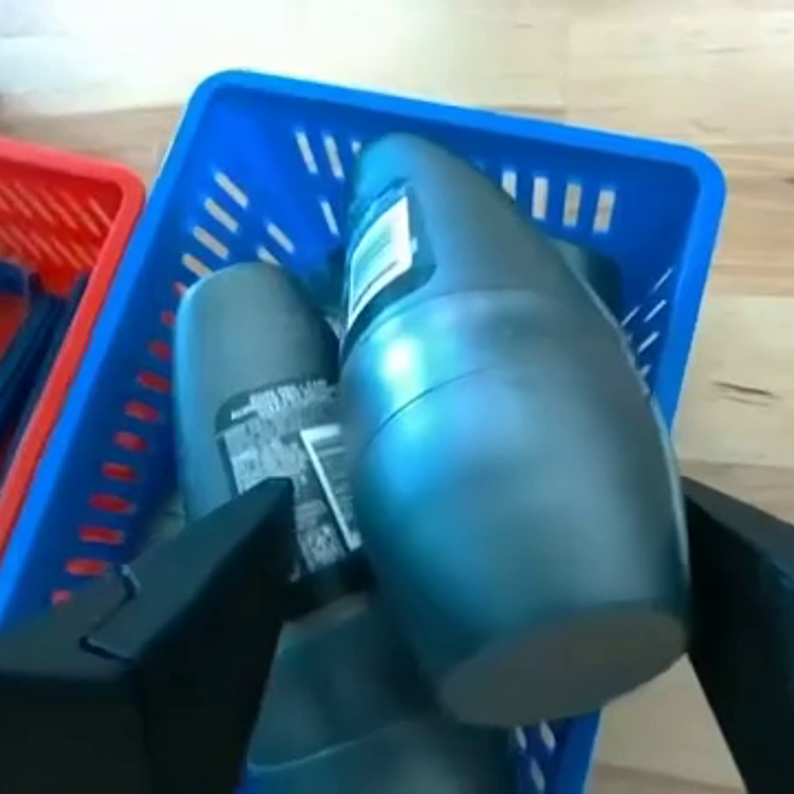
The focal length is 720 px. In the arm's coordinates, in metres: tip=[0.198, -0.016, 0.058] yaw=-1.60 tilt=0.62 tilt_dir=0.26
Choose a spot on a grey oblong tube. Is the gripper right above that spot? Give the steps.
Grey oblong tube: at (488, 486)
Going straight down, the gripper lands at: (491, 519)
Gap right in the image ≈ 0.003 m
Gap up in the image ≈ 0.001 m
Image right, in the arm's axes = (cos(yaw), sin(yaw)) = (cos(-1.60), sin(-1.60)) = (-0.029, -1.000)
Image up, in the arm's axes = (-sin(yaw), cos(yaw)) = (1.000, -0.029)
Move = gap right × image right + gap up × image up = 0.003 × (-0.029, -1.000) + 0.001 × (1.000, -0.029) = (0.001, -0.003) m
New position = tip + move = (0.198, -0.016) + (0.001, -0.003) = (0.199, -0.019) m
Distance to move = √(0.001² + (-0.003)²) = 0.003 m
Lined up (within 0.02 m)? 0.003 < 0.02, so yes
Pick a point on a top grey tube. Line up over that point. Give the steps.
Top grey tube: at (603, 550)
Going straight down, the gripper lands at: (491, 519)
Gap right in the image ≈ 0.015 m
Gap up in the image ≈ -0.006 m
Image right, in the arm's axes = (cos(yaw), sin(yaw)) = (cos(-1.60), sin(-1.60)) = (-0.029, -1.000)
Image up, in the arm's axes = (-sin(yaw), cos(yaw)) = (1.000, -0.029)
Move = gap right × image right + gap up × image up = 0.015 × (-0.029, -1.000) + (-0.006) × (1.000, -0.029) = (-0.006, -0.015) m
New position = tip + move = (0.198, -0.016) + (-0.006, -0.015) = (0.192, -0.031) m
Distance to move = √((-0.006)² + (-0.015)²) = 0.016 m
Lined up before moving (within 0.02 m)? 0.016 < 0.02, so yes
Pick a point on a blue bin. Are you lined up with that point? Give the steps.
Blue bin: at (226, 153)
Going straight down, the gripper lands at: (491, 519)
Gap right in the image ≈ -0.061 m
Gap up in the image ≈ 0.083 m
Image right, in the arm's axes = (cos(yaw), sin(yaw)) = (cos(-1.60), sin(-1.60)) = (-0.029, -1.000)
Image up, in the arm's axes = (-sin(yaw), cos(yaw)) = (1.000, -0.029)
Move = gap right × image right + gap up × image up = -0.061 × (-0.029, -1.000) + 0.083 × (1.000, -0.029) = (0.085, 0.059) m
New position = tip + move = (0.198, -0.016) + (0.085, 0.059) = (0.283, 0.043) m
Distance to move = √(0.085² + 0.059²) = 0.103 m
Lined up (within 0.02 m)? 0.103 ≥ 0.02, so no
